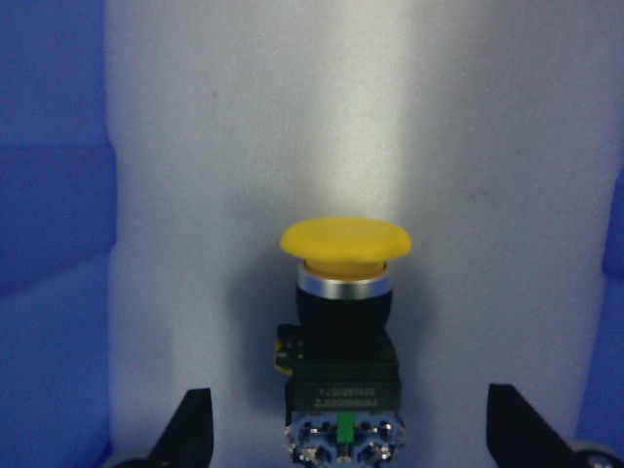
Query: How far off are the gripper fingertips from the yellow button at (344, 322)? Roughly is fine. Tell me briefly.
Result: The yellow button at (344, 322) lies roughly 4 cm from the fingertips.
